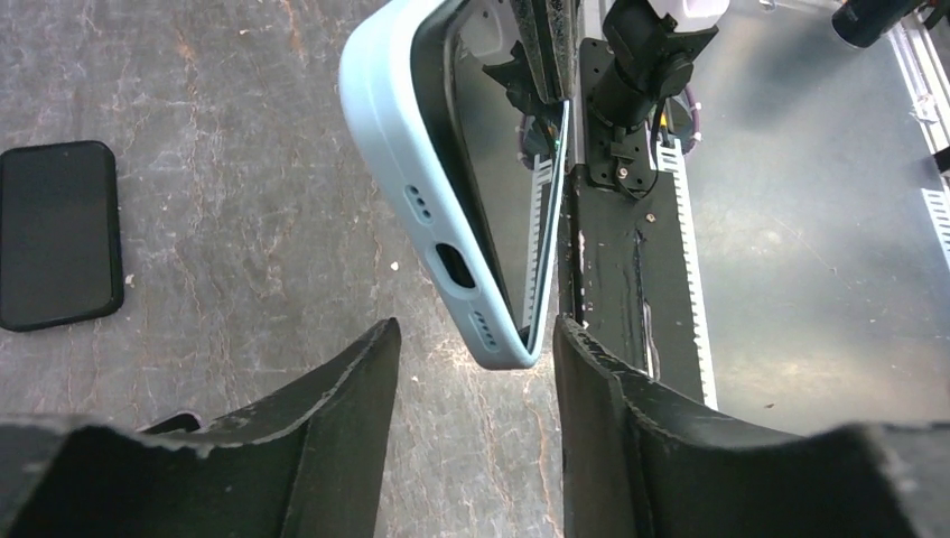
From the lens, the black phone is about 358 millimetres away.
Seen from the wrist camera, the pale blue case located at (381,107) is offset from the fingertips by 13 millimetres left.
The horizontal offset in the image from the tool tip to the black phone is 313 millimetres left.
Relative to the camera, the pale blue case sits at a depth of 68 millimetres.
